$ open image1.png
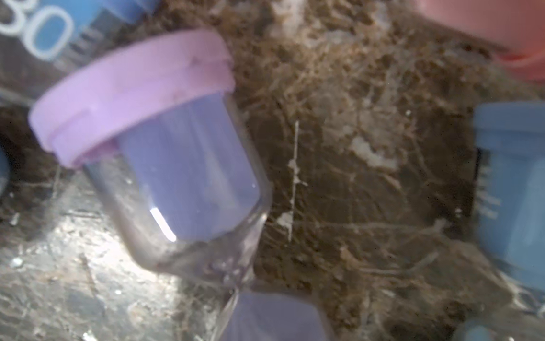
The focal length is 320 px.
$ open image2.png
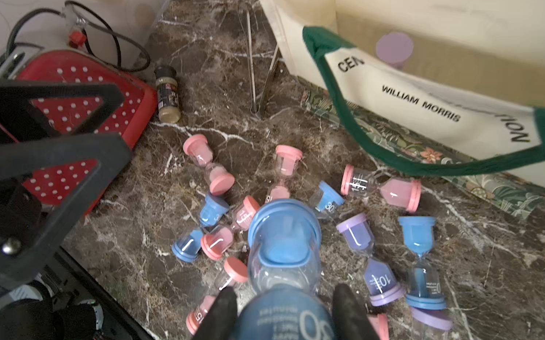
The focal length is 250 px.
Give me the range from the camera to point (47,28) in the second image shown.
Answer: about 452 mm
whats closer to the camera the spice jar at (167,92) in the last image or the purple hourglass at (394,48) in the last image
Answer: the purple hourglass
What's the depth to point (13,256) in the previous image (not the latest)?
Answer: about 101 mm
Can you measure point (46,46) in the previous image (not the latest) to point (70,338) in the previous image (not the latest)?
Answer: about 91 mm
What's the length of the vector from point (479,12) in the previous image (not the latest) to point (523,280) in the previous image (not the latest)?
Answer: about 58 mm
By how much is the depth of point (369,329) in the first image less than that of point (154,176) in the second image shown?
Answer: 387 mm
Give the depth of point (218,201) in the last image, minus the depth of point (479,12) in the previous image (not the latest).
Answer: 335 mm
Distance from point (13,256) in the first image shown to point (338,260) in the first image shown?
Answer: about 106 mm
